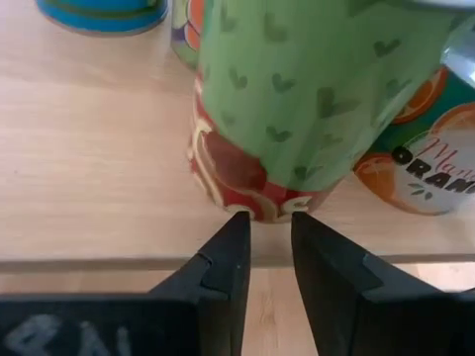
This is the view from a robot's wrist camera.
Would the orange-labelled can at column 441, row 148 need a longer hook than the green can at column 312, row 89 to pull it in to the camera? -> yes
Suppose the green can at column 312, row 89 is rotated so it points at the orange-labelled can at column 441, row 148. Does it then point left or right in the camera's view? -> right
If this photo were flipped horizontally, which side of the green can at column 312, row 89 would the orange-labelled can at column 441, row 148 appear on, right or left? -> left
